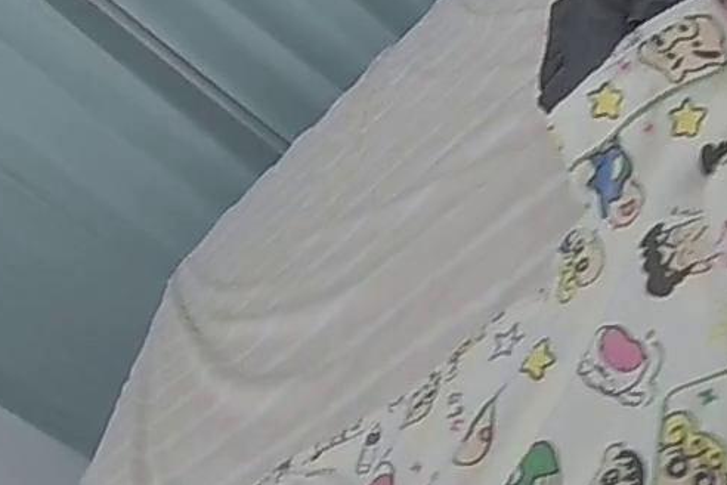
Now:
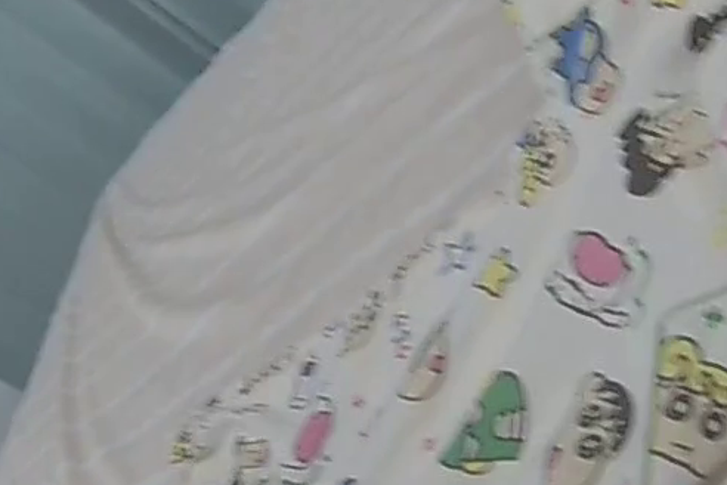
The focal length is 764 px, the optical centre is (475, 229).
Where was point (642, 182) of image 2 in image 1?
[658, 285]
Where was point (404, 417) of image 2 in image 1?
[456, 480]
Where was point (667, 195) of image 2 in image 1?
[677, 296]
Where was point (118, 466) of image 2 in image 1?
out of view
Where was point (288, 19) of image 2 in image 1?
[354, 118]
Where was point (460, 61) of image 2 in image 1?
[512, 170]
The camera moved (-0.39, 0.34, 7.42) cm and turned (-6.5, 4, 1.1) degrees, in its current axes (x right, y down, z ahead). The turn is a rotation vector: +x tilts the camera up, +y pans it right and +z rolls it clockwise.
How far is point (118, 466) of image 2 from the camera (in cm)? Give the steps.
Same point in image 1: out of view, so can't triangulate
Depth by eye ≈ 67.2 cm
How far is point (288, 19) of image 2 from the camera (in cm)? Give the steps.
Same point in image 1: (354, 118)
Lens distortion: small
Without the rotation = (354, 118) rotated by (6.5, -4, -1.1) degrees = (292, 28)
Disparity in y = 28 - 19 = 9 px, too small to triangulate
Depth by eye ≈ 116.2 cm
